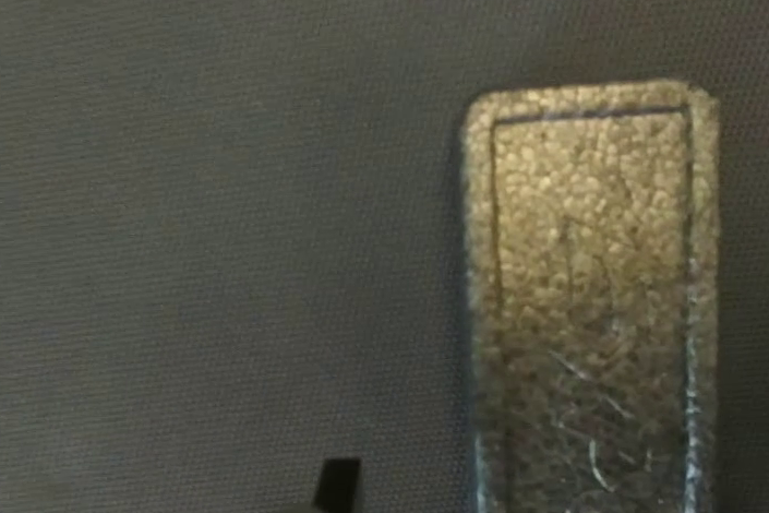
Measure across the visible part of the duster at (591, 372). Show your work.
Real size: about 5.0 cm
Edge pixels: (467, 372), (716, 372)
Size in pixels = 716 - 467 = 249 px
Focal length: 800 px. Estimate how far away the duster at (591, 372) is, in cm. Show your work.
Distance from the camera = focal length * real size / size in pixels = 800 * 5.0 / 249 = 16.1 cm
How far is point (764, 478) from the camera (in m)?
0.18
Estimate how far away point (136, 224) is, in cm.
17.8
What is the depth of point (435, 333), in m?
0.18
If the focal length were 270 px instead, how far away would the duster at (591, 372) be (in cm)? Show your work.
Distance from the camera = focal length * real size / size in pixels = 270 * 5.0 / 249 = 5.4 cm
